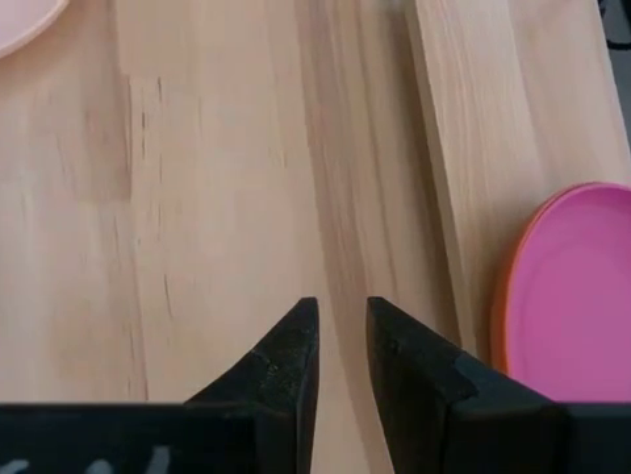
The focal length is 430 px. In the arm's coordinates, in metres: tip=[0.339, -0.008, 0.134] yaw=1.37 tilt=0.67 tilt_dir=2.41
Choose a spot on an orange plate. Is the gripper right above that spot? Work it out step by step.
Orange plate: at (501, 310)
Where the gripper would land: (228, 320)
Gap right in the image ≈ 0.136 m
Gap up in the image ≈ 0.005 m
Image right, in the arm's axes = (cos(yaw), sin(yaw)) = (cos(1.37), sin(1.37)) = (0.199, 0.980)
Image up, in the arm's axes = (-sin(yaw), cos(yaw)) = (-0.980, 0.199)
Move = gap right × image right + gap up × image up = 0.136 × (0.199, 0.980) + 0.005 × (-0.980, 0.199) = (0.022, 0.134) m
Goal = tip + move = (0.339, -0.008) + (0.022, 0.134) = (0.361, 0.126) m
Length of the move = √(0.022² + 0.134²) = 0.136 m
Lined up (within 0.02 m)? 0.136 ≥ 0.02, so no
